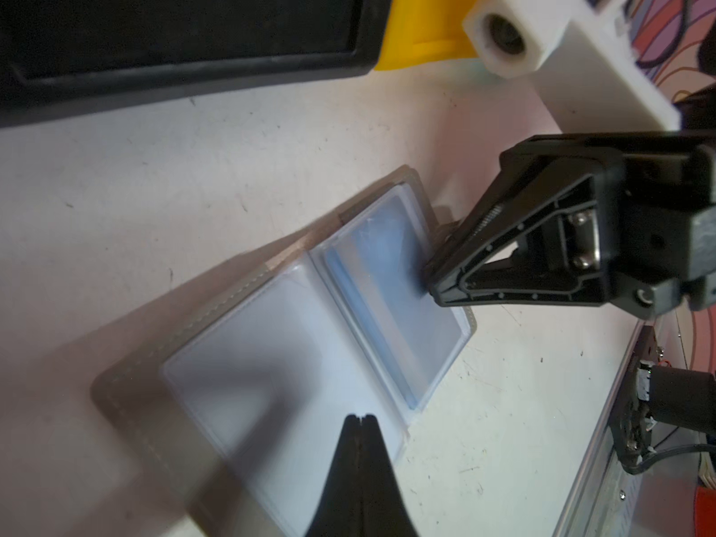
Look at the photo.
[request] Estimate the distance between the camera and the point at (599, 380). Report lengths in cm.
[reply] around 32.4 cm
[request] Length of the straight line joining the point at (246, 503) and the black bin at (159, 69)? Report lengths in cm.
[reply] around 12.8 cm
[request] How far is the blue credit card at (391, 279) from me, looking through this camera? Report lengths in cm.
[reply] around 14.8 cm
[request] what's the real distance the blue credit card at (391, 279) to the point at (685, 513)
Report lengths in cm.
[reply] around 73.0 cm
[request] What distance separates the black bin at (159, 69) from the camera? Report lengths in cm.
[reply] around 7.1 cm
[request] What distance separates the grey holder at (136, 385) from the point at (701, 192)? Report lengths in cm.
[reply] around 20.8 cm
